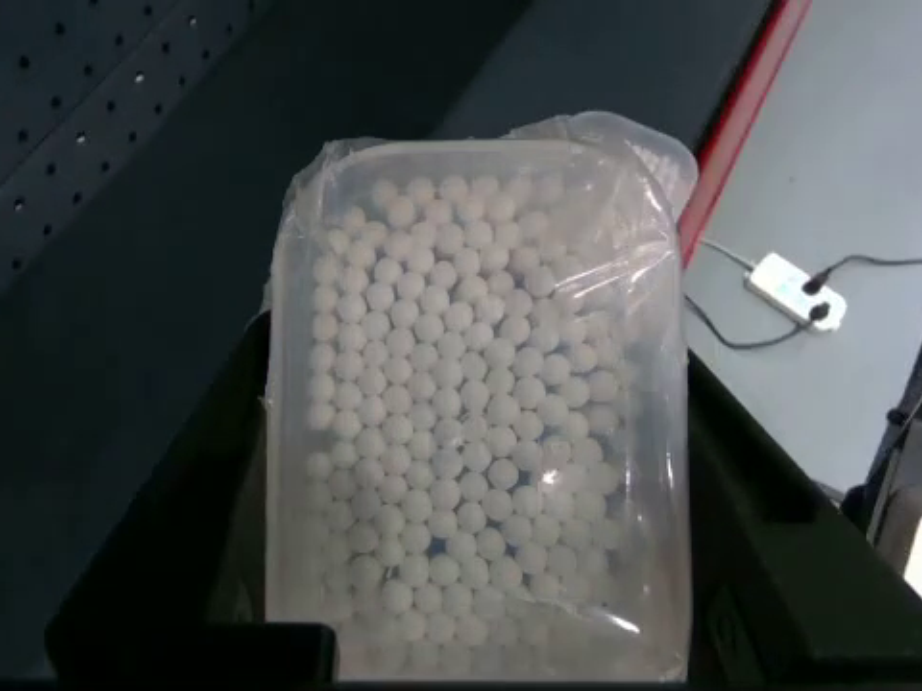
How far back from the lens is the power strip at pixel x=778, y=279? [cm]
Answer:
Maybe 127.5 centimetres.
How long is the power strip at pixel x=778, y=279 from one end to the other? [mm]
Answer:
Approximately 187 millimetres.
